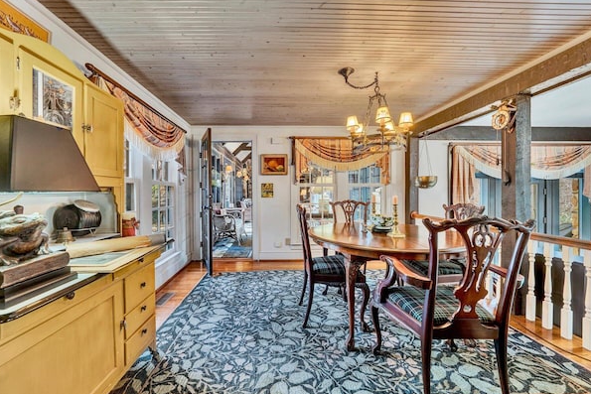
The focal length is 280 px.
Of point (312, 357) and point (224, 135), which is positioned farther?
point (224, 135)

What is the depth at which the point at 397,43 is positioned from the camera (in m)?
2.18

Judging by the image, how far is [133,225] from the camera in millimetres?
2091

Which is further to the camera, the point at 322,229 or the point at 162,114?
the point at 162,114

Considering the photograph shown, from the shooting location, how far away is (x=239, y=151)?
11.1 m

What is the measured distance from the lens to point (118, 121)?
2.05 metres

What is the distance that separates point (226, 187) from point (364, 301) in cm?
831

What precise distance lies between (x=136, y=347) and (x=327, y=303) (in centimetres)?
186

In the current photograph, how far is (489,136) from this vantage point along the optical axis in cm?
480

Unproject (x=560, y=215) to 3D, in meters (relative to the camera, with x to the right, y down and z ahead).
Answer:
(5.09, 0.36, 5.38)

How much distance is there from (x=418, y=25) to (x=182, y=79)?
2.18 m

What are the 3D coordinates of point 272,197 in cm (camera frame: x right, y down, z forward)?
(-40, 2, 491)

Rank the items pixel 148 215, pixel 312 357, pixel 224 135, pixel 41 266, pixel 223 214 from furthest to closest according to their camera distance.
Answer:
pixel 223 214, pixel 224 135, pixel 148 215, pixel 312 357, pixel 41 266

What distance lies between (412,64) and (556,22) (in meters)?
0.95

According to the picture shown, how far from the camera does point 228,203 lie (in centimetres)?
1019

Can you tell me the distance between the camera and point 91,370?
51.4 inches

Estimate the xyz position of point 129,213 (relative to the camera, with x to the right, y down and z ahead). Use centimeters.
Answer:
(-127, 13, 214)

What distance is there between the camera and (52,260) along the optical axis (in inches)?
43.4

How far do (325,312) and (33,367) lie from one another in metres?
2.21

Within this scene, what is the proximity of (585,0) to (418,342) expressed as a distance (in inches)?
98.3

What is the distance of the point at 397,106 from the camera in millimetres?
3772

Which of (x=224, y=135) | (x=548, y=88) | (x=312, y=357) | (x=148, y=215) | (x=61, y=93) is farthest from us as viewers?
(x=224, y=135)

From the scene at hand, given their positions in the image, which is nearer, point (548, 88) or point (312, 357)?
point (312, 357)
